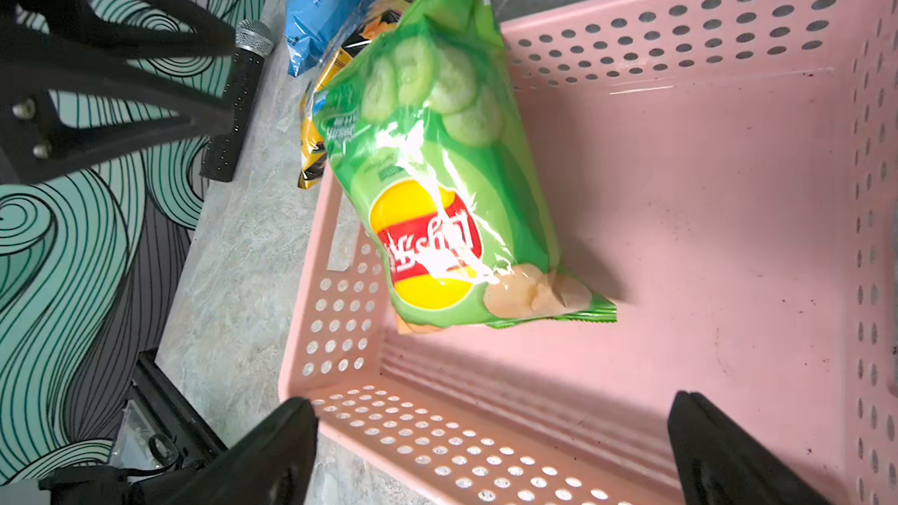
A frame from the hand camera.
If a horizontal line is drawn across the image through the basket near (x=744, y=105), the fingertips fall below it.
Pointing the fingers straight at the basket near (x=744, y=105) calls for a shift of 0.149 meters to the right and 0.038 meters up.
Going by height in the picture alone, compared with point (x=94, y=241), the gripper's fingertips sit lower.
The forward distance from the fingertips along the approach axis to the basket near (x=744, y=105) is 0.157 meters.
